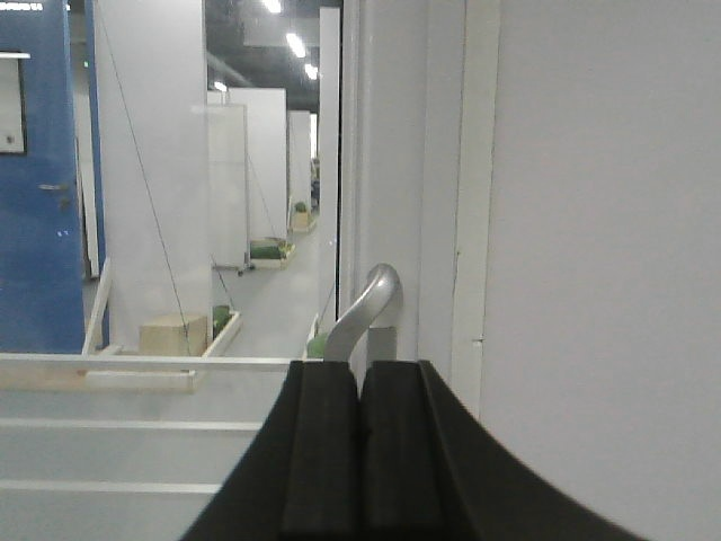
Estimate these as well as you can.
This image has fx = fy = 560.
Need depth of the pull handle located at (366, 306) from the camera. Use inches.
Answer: 20.2 inches.
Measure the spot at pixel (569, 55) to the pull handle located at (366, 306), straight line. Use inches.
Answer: 11.7 inches.
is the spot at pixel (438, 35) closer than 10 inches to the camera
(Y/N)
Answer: N.
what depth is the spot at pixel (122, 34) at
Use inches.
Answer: 20.8 inches.
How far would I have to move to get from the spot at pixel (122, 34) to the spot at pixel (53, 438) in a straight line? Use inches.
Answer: 15.7 inches.
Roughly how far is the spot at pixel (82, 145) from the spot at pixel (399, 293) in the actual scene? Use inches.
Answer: 12.9 inches.
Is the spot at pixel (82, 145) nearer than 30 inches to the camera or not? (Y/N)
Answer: Y.
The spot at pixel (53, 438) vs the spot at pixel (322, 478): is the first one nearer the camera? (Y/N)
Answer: N.
